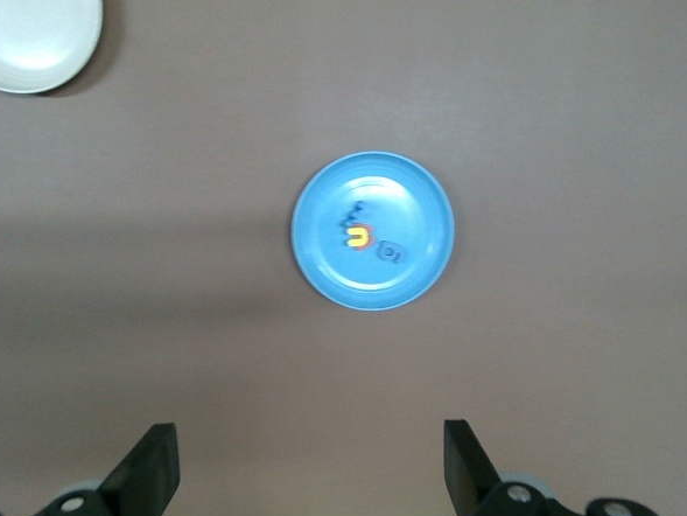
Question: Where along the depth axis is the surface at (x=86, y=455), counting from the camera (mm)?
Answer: 634 mm

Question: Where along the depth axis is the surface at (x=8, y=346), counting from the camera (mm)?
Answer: 600 mm

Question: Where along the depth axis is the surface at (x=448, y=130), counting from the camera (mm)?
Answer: 556 mm

